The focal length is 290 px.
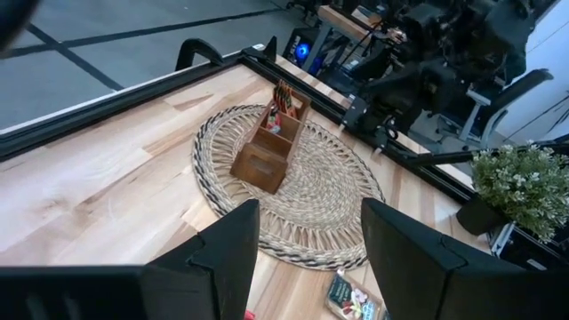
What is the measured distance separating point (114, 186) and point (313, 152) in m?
0.360

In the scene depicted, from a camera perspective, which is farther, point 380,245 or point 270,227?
point 270,227

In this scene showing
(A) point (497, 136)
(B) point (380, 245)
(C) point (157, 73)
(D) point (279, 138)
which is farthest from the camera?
(A) point (497, 136)

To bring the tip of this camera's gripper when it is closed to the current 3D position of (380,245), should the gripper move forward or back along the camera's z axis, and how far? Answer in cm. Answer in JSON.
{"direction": "back", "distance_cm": 2.1}

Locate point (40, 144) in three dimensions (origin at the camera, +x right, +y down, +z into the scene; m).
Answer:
(-0.305, -0.022, 0.352)

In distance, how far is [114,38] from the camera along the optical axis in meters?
2.119

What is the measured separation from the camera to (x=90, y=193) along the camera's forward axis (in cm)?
33.8

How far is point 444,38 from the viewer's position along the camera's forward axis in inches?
16.43

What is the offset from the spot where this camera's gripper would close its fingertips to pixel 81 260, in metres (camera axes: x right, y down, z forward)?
(-0.216, 0.079, 0.176)

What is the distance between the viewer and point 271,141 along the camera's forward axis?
486 millimetres

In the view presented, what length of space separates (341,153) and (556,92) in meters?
4.016

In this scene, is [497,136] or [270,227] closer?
[270,227]

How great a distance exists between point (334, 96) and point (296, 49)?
6.665 feet

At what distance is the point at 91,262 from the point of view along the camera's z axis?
28.8 centimetres

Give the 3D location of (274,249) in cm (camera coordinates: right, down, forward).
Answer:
(-1.6, 11.8, 39.0)

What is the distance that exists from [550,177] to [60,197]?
0.747 meters

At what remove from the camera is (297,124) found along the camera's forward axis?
1.798 ft

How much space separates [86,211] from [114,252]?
61 millimetres

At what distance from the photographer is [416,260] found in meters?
0.069

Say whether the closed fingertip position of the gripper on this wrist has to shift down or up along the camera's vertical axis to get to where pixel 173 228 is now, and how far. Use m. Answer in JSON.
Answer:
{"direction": "down", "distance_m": 0.062}

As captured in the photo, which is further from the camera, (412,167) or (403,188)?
(412,167)

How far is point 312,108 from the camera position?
0.740 meters

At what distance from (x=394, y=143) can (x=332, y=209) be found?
35.4 centimetres

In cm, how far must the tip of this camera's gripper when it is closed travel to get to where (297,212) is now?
35.1

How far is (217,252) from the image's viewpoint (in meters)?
0.066

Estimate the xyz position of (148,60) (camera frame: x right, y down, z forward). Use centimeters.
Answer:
(-101.7, -74.7, 210.1)

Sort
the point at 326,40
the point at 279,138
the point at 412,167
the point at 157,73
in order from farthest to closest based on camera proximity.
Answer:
1. the point at 326,40
2. the point at 157,73
3. the point at 412,167
4. the point at 279,138
